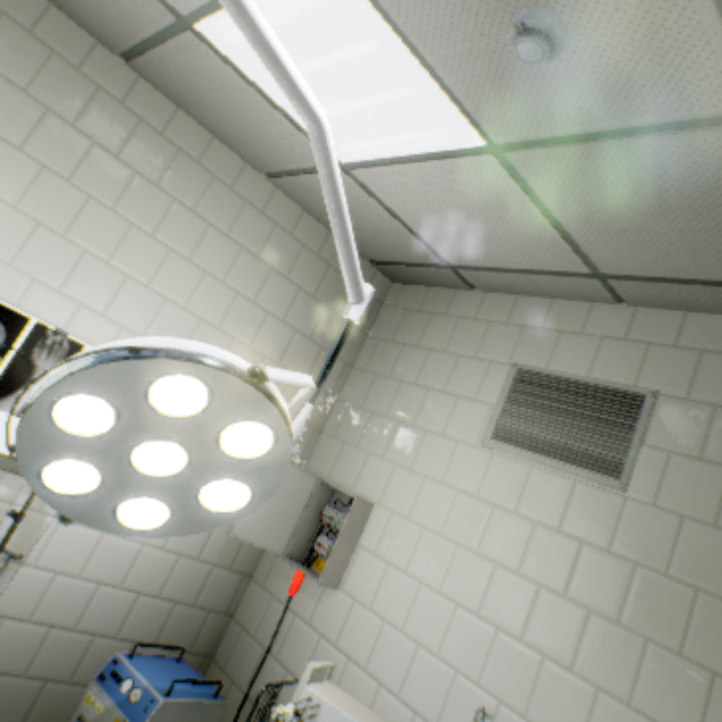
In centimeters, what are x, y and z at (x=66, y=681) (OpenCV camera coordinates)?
(-154, 165, 363)

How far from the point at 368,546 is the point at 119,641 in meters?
1.47

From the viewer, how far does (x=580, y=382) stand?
3237mm

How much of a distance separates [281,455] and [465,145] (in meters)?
1.58

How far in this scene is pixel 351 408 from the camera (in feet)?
14.2

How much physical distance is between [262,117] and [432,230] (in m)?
1.09

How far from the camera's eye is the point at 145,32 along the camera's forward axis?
9.20ft

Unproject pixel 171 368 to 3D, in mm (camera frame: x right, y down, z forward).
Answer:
(-397, 8, 1361)

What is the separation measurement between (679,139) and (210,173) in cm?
256

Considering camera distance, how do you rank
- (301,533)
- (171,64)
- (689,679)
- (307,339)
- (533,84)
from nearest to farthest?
(533,84) < (689,679) < (171,64) < (301,533) < (307,339)

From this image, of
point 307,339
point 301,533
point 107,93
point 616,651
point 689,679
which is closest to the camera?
point 689,679

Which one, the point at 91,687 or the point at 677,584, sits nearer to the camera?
the point at 677,584

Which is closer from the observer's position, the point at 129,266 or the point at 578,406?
the point at 578,406

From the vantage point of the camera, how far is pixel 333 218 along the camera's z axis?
1.83 meters

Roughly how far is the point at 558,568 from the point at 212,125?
2.87 metres

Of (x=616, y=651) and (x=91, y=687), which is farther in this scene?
(x=91, y=687)

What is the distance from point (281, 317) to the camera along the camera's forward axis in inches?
161

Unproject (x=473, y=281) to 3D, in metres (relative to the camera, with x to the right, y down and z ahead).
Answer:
(0.71, -0.51, 3.90)

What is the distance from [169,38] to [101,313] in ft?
4.72

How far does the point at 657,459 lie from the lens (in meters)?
2.83

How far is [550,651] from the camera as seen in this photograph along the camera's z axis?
2.83 m

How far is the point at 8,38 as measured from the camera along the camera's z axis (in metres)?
2.87

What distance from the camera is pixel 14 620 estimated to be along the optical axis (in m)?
3.41
